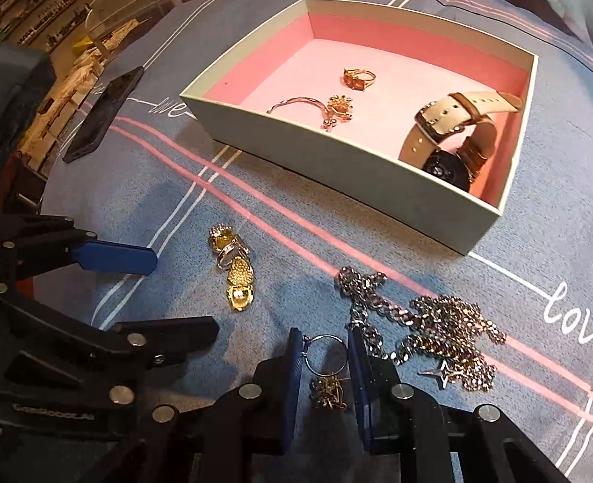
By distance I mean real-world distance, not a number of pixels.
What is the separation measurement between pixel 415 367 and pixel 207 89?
21.7 centimetres

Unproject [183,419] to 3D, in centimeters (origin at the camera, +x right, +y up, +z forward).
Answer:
(-3.3, -4.9, 6.5)

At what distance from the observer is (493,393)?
10.1 cm

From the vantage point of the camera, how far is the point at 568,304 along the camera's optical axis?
0.330 ft

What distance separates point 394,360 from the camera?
12.2cm

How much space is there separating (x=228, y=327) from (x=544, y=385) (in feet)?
0.58

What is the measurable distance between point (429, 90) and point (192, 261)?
0.664 feet

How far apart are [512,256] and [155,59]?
48.1 cm

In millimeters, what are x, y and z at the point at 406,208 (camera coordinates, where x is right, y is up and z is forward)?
(52, 16, 131)

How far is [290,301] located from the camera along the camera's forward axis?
0.483 feet

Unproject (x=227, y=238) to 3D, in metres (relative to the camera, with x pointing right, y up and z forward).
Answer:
(-0.042, 0.002, 0.171)

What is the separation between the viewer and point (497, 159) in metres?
0.14

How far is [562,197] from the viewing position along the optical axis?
4.77 inches

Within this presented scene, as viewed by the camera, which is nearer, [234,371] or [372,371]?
[372,371]

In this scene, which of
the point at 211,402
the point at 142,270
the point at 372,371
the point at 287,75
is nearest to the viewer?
the point at 372,371

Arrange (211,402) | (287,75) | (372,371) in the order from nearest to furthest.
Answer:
(372,371)
(211,402)
(287,75)

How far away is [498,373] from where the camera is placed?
104 mm

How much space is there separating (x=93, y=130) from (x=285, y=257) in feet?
1.04

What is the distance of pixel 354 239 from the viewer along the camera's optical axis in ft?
0.49

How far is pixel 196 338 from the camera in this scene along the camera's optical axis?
11.6 centimetres

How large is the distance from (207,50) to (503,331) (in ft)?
1.27

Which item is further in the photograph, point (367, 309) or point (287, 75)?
point (287, 75)

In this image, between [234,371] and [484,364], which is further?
[234,371]
